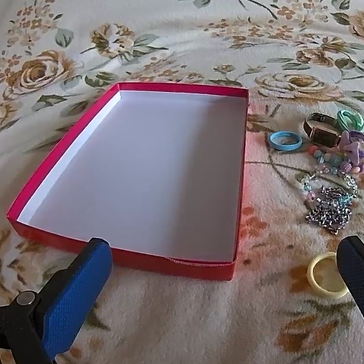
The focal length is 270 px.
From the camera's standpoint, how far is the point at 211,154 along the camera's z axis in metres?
0.31

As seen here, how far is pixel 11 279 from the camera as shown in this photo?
0.22 metres

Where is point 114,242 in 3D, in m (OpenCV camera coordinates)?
(-0.061, 0.054, 0.237)

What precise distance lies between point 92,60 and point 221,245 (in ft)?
1.63

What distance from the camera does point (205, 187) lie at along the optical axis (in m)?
0.28

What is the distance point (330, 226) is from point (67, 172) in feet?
0.94

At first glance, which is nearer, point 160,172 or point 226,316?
point 226,316

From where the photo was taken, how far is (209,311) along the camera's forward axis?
18.5 cm

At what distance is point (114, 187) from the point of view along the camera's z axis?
0.29 metres

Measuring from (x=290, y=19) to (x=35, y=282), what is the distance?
68.3cm

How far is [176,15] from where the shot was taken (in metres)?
0.53

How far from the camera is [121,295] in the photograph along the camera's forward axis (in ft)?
0.67

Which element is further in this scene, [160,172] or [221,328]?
[160,172]

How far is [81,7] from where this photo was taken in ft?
1.61

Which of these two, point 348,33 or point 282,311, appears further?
point 348,33

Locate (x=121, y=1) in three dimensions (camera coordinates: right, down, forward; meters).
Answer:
(-0.150, -0.389, 0.499)

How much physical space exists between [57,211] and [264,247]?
205 millimetres

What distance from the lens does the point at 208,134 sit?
34.3 centimetres

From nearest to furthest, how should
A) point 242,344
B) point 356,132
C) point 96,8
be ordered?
point 242,344 < point 356,132 < point 96,8

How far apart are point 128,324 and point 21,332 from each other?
0.14 meters

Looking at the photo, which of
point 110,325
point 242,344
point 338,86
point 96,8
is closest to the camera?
point 242,344

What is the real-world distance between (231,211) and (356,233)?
115mm

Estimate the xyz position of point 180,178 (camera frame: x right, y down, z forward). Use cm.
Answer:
(-0.2, -0.3, 28.8)
